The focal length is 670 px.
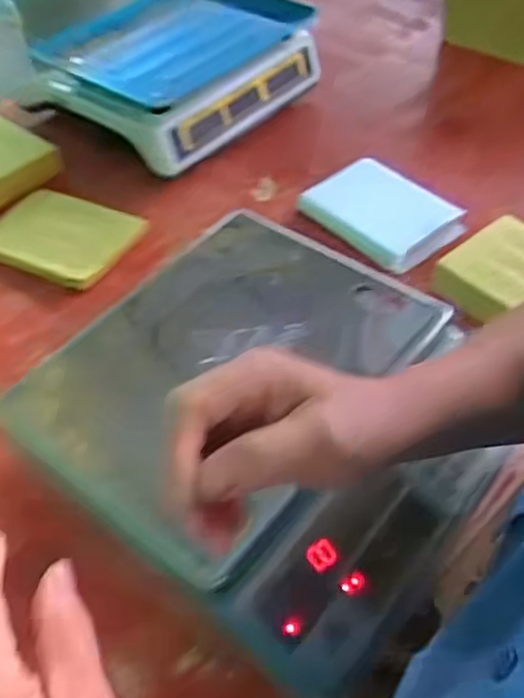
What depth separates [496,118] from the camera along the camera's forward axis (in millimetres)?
1062

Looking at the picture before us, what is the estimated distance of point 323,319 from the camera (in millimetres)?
552

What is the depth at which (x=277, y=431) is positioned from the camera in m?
0.29

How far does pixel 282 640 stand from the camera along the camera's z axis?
42.8 centimetres

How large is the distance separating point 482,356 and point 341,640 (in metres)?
0.21

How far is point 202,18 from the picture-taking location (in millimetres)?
1005

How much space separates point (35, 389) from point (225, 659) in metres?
0.24

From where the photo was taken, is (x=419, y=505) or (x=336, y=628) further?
(x=419, y=505)

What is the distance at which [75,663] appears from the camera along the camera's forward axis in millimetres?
251

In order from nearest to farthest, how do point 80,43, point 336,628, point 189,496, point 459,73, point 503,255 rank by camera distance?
point 189,496 → point 336,628 → point 503,255 → point 80,43 → point 459,73

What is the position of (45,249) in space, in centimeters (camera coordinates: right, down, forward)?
(-24.2, -11.1, 74.6)

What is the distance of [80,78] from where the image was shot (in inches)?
32.84

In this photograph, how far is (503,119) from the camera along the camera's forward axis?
1058 millimetres

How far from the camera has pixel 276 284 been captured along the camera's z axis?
0.58m

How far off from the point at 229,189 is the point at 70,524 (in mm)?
490

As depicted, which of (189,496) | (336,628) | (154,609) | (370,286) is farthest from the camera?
(370,286)

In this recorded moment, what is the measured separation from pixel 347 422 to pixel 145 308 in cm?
28.7

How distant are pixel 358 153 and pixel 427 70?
1.100ft

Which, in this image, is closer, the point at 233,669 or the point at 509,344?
the point at 509,344

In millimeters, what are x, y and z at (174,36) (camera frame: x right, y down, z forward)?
(-122, -435, 938)

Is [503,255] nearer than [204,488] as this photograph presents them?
No

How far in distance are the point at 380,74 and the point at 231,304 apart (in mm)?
723

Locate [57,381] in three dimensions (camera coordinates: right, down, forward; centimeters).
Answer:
(-15.3, 2.4, 49.8)
